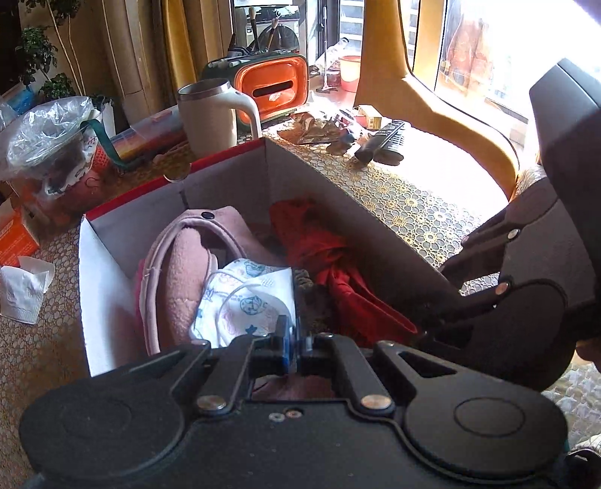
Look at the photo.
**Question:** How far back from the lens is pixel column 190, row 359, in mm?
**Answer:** 79mm.

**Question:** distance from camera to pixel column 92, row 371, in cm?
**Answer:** 11.5cm.

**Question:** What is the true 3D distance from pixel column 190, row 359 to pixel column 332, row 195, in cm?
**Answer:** 17.0cm.

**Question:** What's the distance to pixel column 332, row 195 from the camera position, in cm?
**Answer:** 21.6cm.

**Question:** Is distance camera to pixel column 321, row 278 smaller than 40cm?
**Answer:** Yes.

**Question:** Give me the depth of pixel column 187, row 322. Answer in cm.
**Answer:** 14.6cm.

